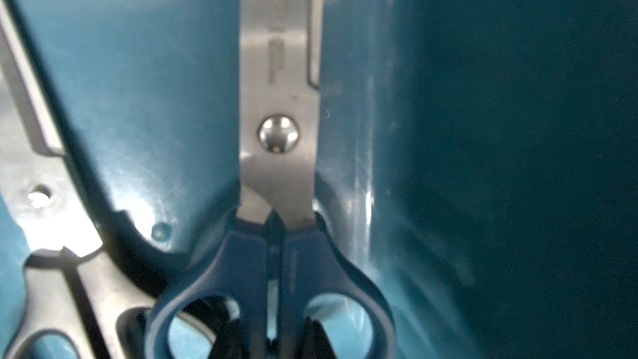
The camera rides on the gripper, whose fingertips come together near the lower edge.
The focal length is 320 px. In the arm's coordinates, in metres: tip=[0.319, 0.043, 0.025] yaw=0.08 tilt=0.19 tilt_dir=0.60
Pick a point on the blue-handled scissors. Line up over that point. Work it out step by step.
Blue-handled scissors: pixel (280, 78)
Going straight down, the gripper lands at: (277, 338)
Error right in the image ~ 0.002 m
Error up in the image ~ 0.071 m
Image right, in the arm's axes = (cos(yaw), sin(yaw)) = (cos(0.08), sin(0.08)) = (0.997, 0.080)
Image up, in the arm's axes = (-sin(yaw), cos(yaw)) = (-0.080, 0.997)
Move = error right * image right + error up * image up = 0.002 * (0.997, 0.080) + 0.071 * (-0.080, 0.997) = (-0.004, 0.071) m
New position = tip + move = (0.319, 0.043) + (-0.004, 0.071) = (0.315, 0.114) m
Distance to move = sqrt((-0.004)**2 + 0.071**2) = 0.071 m
Lined up to begin with (within 0.02 m)? 0.071 >= 0.02, so no
